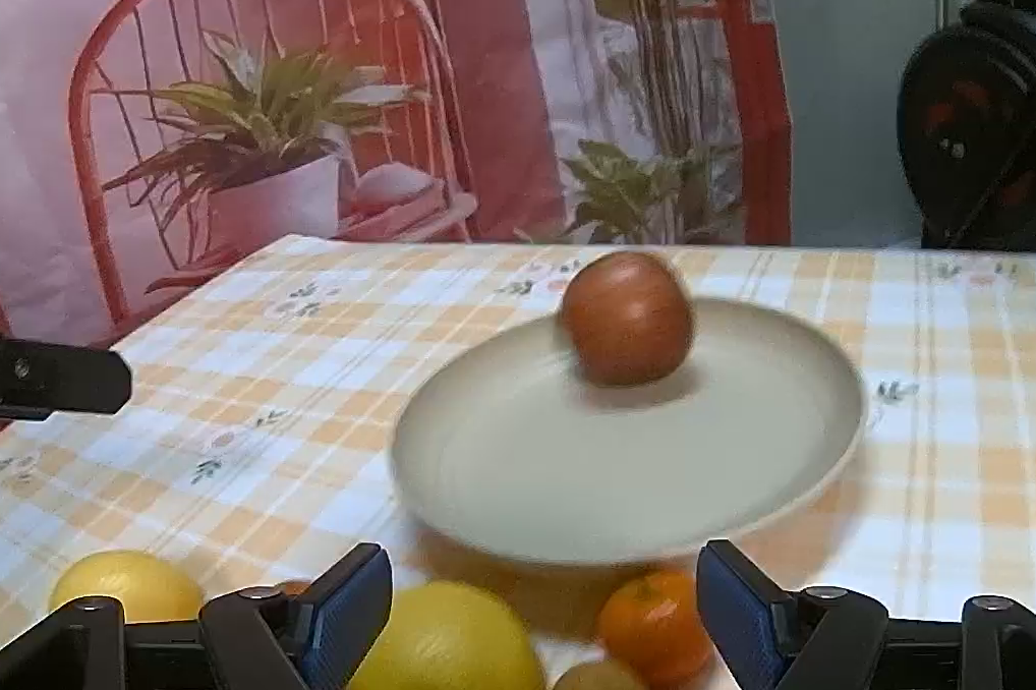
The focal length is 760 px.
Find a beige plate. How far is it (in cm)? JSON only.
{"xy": [525, 463], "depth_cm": 32.4}
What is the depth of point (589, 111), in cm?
88.6
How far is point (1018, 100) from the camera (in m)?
1.014
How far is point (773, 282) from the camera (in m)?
0.443
